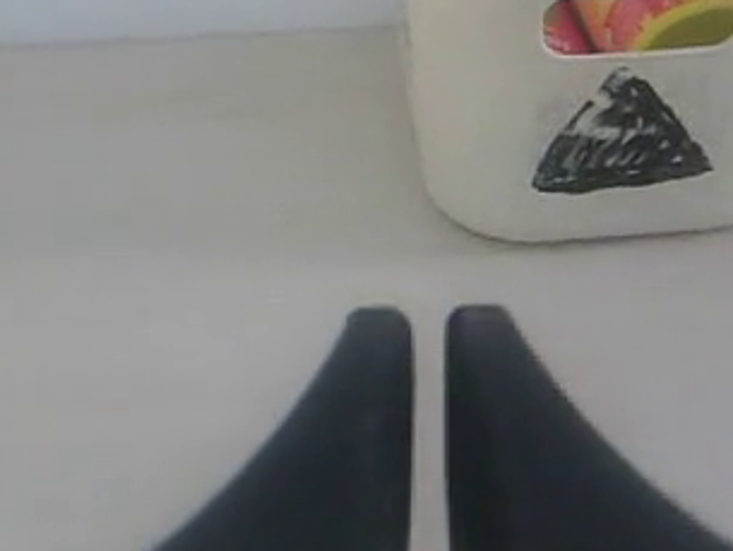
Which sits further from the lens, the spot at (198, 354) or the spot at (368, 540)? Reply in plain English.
Of the spot at (368, 540) and the spot at (198, 354), the one farther from the camera is the spot at (198, 354).
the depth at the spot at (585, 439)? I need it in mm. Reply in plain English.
The spot at (585, 439) has a depth from the camera of 91 mm.
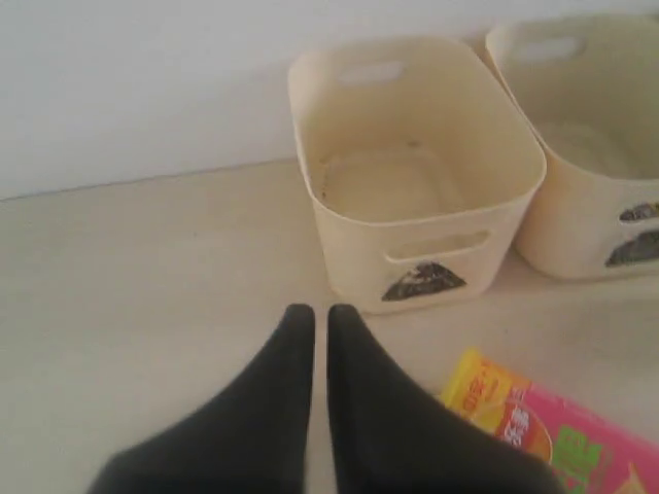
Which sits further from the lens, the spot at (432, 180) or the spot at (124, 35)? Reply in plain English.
Of the spot at (124, 35) and the spot at (432, 180), the one farther from the camera is the spot at (432, 180).
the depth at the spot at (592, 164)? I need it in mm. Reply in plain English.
The spot at (592, 164) has a depth from the camera of 564 mm.
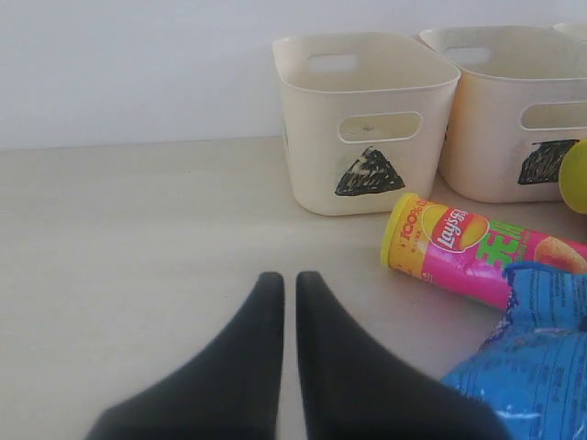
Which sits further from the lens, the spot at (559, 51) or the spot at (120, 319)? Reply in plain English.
Of the spot at (120, 319) and the spot at (559, 51), the one farther from the camera is the spot at (559, 51).
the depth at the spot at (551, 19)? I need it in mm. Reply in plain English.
The spot at (551, 19) has a depth from the camera of 632 mm.
